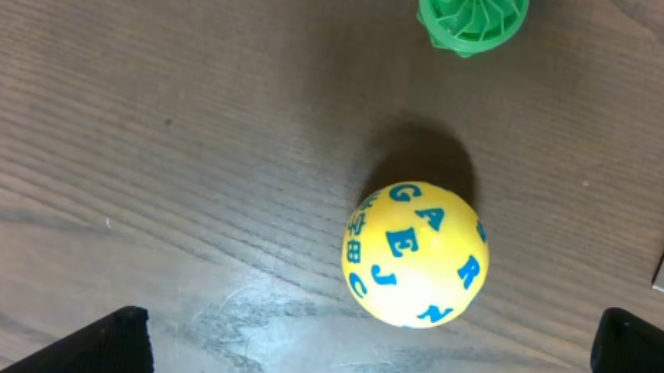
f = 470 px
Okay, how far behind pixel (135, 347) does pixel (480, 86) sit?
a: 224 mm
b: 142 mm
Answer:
b: 142 mm
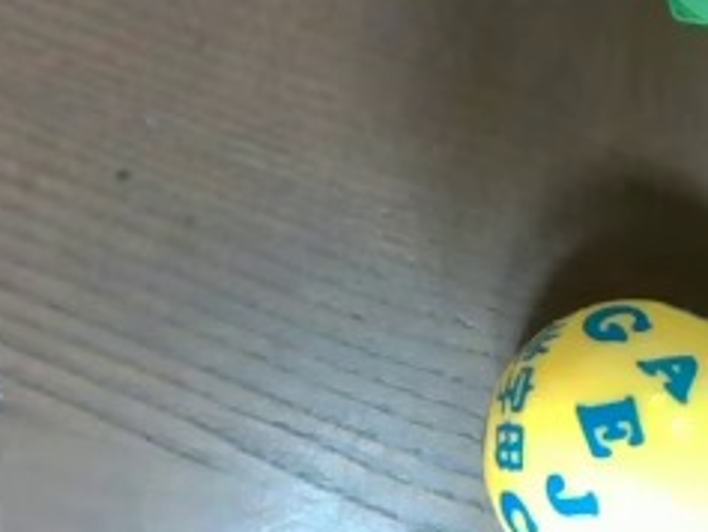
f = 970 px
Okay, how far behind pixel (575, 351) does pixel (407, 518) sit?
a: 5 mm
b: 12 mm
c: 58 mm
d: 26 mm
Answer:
c: 58 mm
